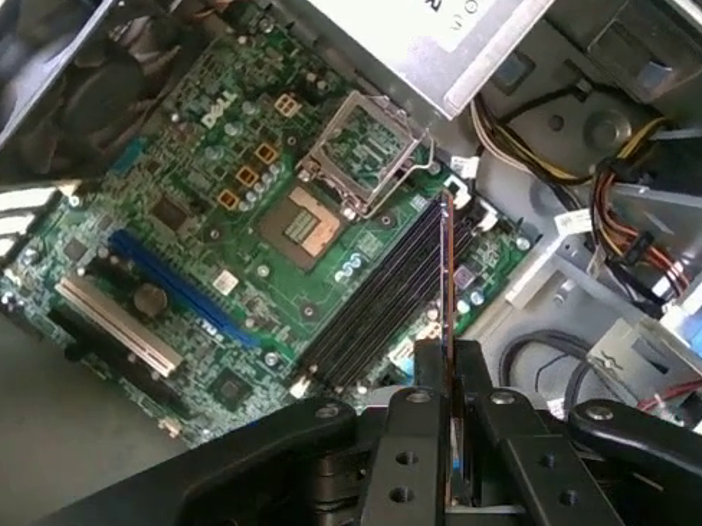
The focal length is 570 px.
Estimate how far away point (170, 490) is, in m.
0.083
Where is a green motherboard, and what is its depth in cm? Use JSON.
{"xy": [207, 210], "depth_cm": 35.0}
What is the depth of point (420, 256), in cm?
34.7
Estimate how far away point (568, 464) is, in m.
0.088
